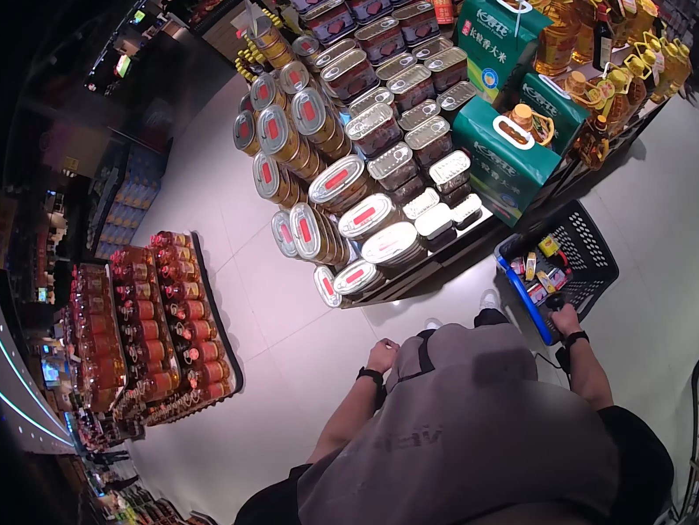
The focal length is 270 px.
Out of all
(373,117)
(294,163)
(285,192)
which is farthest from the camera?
(285,192)

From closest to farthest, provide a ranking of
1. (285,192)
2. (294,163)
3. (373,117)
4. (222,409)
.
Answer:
(373,117), (294,163), (285,192), (222,409)

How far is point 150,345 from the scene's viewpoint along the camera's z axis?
140.7cm

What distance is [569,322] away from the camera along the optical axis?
1.575 feet

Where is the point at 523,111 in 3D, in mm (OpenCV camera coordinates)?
(353, -321, 410)

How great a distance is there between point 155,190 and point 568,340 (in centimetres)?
421.5

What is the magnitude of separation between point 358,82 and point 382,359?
2.063 feet

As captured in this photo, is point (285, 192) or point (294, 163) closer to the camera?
point (294, 163)

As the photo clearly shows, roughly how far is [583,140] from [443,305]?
107.4 centimetres

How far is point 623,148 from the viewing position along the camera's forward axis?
0.83 metres

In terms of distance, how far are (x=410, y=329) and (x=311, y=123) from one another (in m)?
1.20

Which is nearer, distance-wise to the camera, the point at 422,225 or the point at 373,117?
the point at 373,117

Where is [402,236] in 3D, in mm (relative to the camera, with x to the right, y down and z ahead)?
(128, -64, 645)

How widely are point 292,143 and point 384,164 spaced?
7.64 inches

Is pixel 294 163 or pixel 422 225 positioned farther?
pixel 422 225

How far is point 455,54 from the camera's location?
0.42 metres

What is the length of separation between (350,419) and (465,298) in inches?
43.52

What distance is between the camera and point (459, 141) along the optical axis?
0.55 metres

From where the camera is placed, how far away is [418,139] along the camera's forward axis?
50.1cm

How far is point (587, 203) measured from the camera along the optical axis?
1117 mm

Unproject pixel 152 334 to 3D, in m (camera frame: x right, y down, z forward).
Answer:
(-1.391, 0.488, 1.458)

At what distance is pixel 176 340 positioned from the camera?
1636 millimetres

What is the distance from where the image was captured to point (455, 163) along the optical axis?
55.6cm
